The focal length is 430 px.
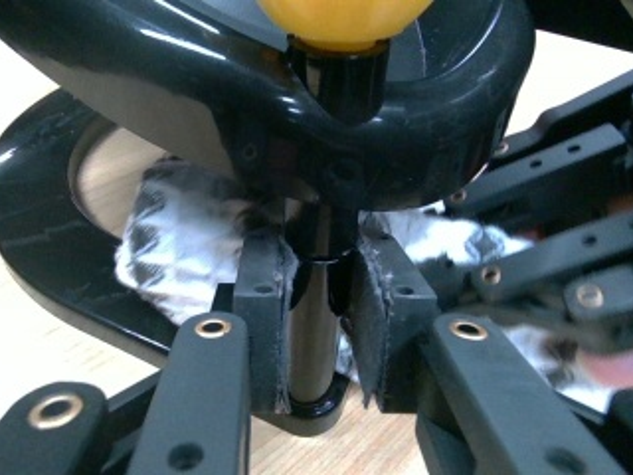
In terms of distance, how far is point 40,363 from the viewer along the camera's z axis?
14.9cm

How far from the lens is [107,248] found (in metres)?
0.17

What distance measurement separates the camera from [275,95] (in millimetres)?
68

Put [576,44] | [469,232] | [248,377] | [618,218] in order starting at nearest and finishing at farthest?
[248,377], [618,218], [469,232], [576,44]

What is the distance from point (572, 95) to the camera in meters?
0.35

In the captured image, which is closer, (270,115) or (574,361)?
(270,115)

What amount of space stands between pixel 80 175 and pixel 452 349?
23.0cm

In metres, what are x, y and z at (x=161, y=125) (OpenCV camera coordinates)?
(-0.029, -0.021, 0.076)

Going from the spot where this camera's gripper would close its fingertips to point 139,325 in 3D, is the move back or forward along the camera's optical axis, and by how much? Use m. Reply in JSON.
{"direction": "forward", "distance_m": 0.034}

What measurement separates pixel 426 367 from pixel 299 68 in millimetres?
52

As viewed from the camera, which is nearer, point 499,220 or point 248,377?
point 248,377

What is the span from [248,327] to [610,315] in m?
0.08

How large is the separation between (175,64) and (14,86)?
0.33 m

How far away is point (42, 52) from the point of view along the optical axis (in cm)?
7.5

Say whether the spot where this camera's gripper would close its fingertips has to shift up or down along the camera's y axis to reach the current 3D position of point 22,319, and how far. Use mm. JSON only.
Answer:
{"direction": "down", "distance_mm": 25}

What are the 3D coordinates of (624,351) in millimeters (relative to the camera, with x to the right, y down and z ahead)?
(69, 26, 104)

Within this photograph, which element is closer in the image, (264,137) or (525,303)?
(264,137)

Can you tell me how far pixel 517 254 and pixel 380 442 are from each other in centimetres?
7.5

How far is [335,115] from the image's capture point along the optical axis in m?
0.07

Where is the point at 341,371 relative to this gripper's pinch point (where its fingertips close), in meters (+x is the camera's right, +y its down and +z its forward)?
(0.009, 0.035, 0.025)

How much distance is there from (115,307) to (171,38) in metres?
0.12

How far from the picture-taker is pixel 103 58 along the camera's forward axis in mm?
71

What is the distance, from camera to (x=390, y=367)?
79mm

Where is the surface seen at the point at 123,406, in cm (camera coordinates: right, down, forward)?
(-2.8, 2.5, 6.1)

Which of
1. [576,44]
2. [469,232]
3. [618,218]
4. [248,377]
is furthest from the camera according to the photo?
[576,44]

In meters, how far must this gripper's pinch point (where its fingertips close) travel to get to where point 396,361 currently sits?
0.04

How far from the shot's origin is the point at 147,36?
68 millimetres
